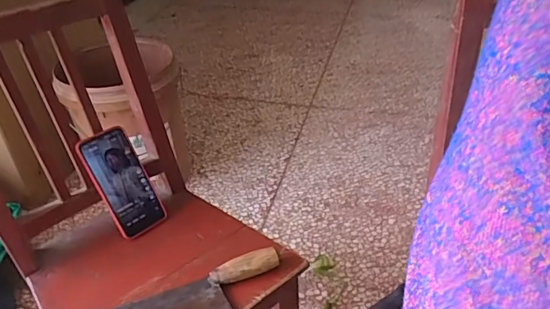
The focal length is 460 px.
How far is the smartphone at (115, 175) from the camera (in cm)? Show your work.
Opposite edges: (96, 135), (148, 230)
Actual span across the view ≈ 16.9 cm
Apparent span = √((148 − 96)² + (230 − 135)²) = 108 px
Distance from the camera = focal length × actual span ÷ apparent span = 460 × 16.9 ÷ 108 = 72.0 cm
